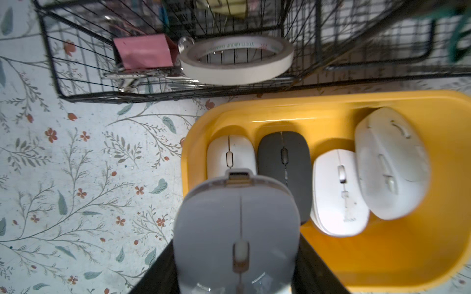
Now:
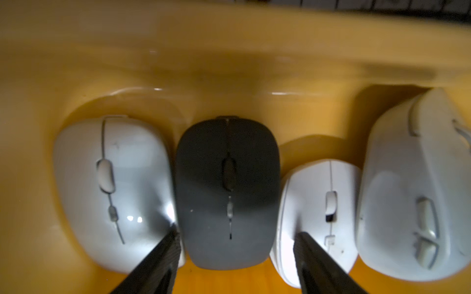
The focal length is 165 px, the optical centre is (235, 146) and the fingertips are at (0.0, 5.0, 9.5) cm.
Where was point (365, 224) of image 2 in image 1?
[363, 181]
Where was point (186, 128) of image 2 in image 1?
[263, 136]
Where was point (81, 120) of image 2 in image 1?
[219, 136]
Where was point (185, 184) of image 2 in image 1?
[263, 162]
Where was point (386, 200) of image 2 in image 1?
[368, 162]
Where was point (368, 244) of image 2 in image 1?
[368, 194]
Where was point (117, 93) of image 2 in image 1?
[233, 125]
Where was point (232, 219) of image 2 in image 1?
[287, 180]
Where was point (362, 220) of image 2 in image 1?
[361, 180]
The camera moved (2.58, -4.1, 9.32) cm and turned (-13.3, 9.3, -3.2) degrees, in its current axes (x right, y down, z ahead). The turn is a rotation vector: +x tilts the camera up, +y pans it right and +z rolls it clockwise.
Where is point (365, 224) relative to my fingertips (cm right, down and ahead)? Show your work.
Same point in image 1: (363, 181)
Lens distortion: small
With the camera's turn undone = (363, 181) rotated by (13.3, -9.3, 3.2) degrees = (321, 146)
Parallax in y = 146 - 224 = -78 px
Pixels from centre = 146 - 146 = 0 px
Depth = (focal length * move down - pixels from centre * move ahead) / parallax = (165 * (-4.1) - 0 * 9.32) / (-78) = (-676.5 - 0) / (-78) = -676.5 / (-78) = 8.7 cm
Right of the camera ~ 6.9 cm
Down from the camera ~ 3.8 cm
From the fingertips = (right, down, depth) - fingertips = (6.9, 3.8, 8.7) - (0.0, 5.0, 9.5) = (6.9, -1.2, -0.8) cm
Would closing now pinch that exact spot? no
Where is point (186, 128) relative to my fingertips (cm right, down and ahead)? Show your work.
Same point in image 1: (263, 136)
Lens distortion: small
With the camera's turn undone = (263, 136) rotated by (13.3, -9.3, 3.2) degrees = (238, 98)
Parallax in x = 238 - 186 = 52 px
Pixels from centre = 238 - 235 = 3 px
Depth = (focal length * move right - pixels from centre * move ahead) / parallax = (165 * 2.58 - 3 * 9.32) / 52 = (425.7 - 27.96) / 52 = 397.74 / 52 = 7.6 cm
Right of the camera = (x - centre x) * depth / focal length = (186 - 235) * 7.6 / 165 = -2.3 cm
Down from the camera = (y - centre y) * depth / focal length = (128 - 146) * 7.6 / 165 = -0.8 cm
From the fingertips = (right, down, depth) - fingertips = (-2.3, -0.8, 7.6) - (0.0, 5.0, 9.5) = (-2.3, -5.8, -1.9) cm
Would closing now pinch that exact spot? no
